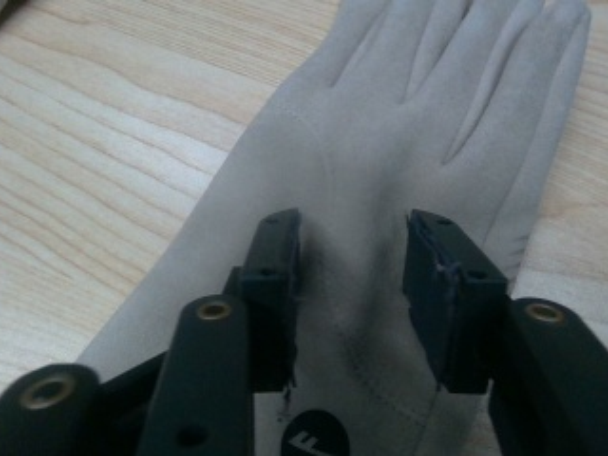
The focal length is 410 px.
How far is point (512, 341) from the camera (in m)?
0.06
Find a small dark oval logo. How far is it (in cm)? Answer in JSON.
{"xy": [314, 436], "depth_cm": 8.3}
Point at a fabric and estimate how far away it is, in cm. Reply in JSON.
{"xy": [413, 122], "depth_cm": 10.9}
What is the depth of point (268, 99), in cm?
14.1
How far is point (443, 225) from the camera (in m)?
0.09
